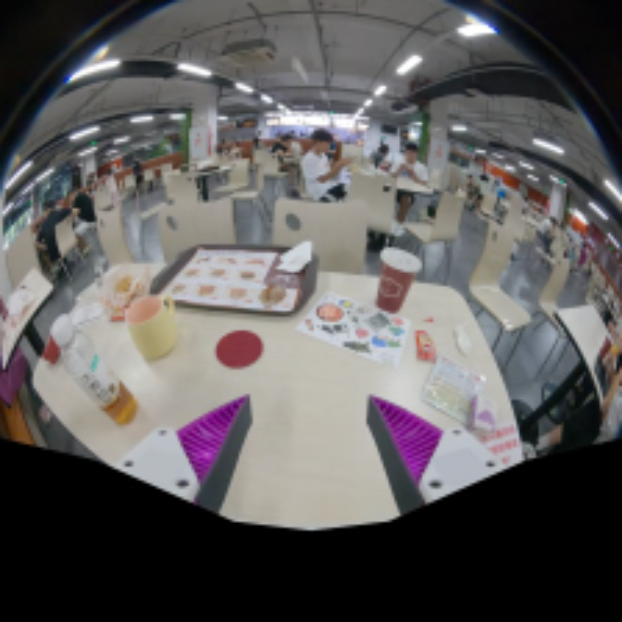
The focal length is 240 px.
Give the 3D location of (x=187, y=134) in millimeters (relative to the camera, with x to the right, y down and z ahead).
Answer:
(-3627, -5135, 4919)

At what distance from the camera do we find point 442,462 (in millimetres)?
70

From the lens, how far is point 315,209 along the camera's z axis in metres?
0.825

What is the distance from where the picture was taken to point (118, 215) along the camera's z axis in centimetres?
94.5

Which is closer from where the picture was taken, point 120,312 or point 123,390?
point 123,390

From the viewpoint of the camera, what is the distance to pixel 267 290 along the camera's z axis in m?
0.566

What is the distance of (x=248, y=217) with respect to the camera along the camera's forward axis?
3327mm

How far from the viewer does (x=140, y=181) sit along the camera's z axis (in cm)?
489.3

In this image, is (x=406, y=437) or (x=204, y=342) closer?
(x=406, y=437)

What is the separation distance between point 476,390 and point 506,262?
1.361 meters

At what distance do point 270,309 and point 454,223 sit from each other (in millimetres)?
1883

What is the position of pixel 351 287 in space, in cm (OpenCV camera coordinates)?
(10.1, -5.8, 60.7)

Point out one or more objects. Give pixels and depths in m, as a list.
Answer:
- patterned placemat [229, 276]: 0.604 m
- round cream table [292, 390]: 0.376 m
- small red round coaster [240, 351]: 0.429 m
- dark red cup [398, 281]: 0.478 m

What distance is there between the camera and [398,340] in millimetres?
472

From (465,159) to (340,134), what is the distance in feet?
12.461

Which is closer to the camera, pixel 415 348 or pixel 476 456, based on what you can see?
pixel 476 456

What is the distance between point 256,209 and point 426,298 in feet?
11.970

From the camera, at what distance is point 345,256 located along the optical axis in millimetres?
927
